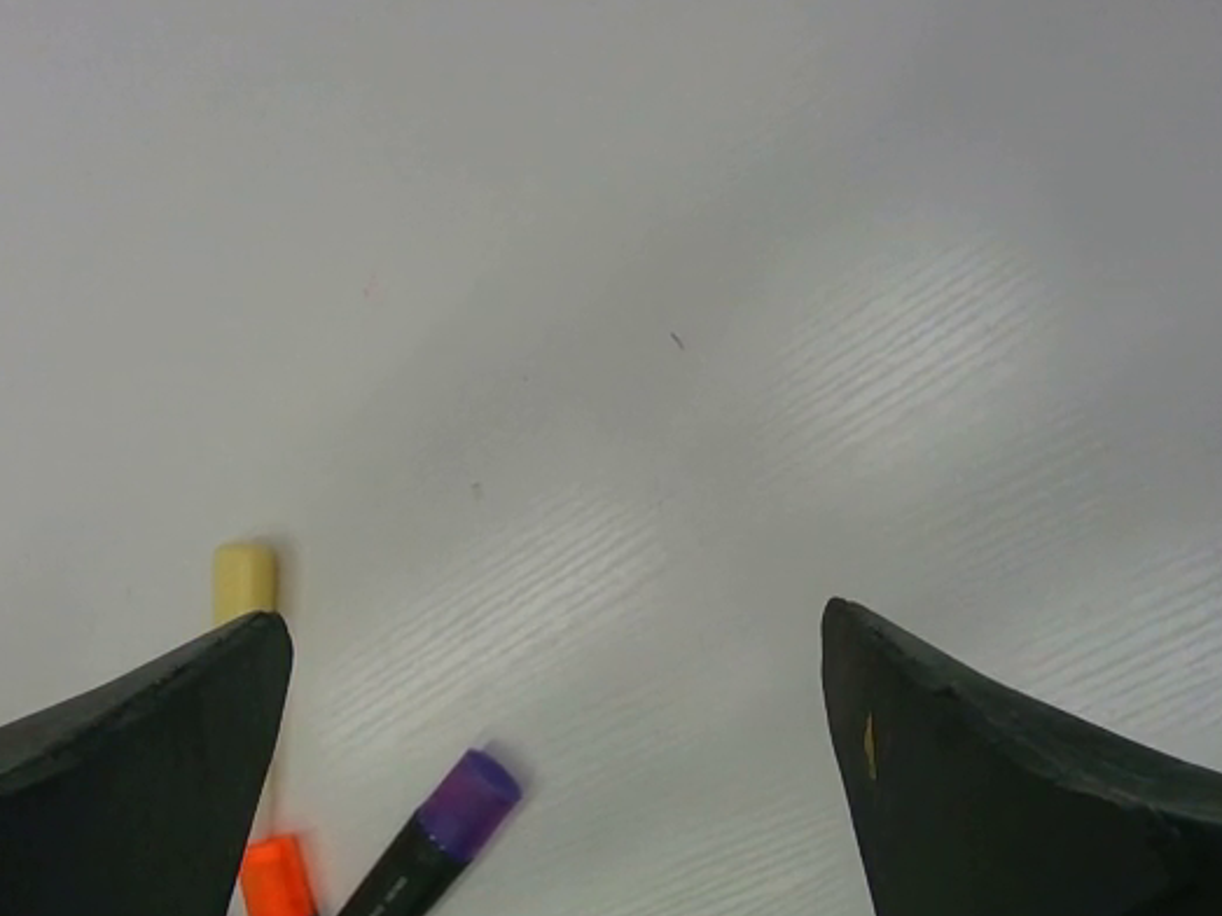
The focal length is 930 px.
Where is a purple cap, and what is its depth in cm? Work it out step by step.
Location: (477, 793)
Endpoints: (438, 843), (501, 767)
Size in pixels = sqrt((501 - 438)**2 + (843 - 767)**2) = 99 px
True size ~ 3.5 cm
Distance = focal length * true size / size in pixels = 930 * 3.5 / 99 = 32.9 cm
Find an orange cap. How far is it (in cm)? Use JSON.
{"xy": [276, 882], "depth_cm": 35.4}
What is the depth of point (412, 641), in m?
0.35
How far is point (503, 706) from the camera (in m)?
0.34
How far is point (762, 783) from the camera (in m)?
0.31
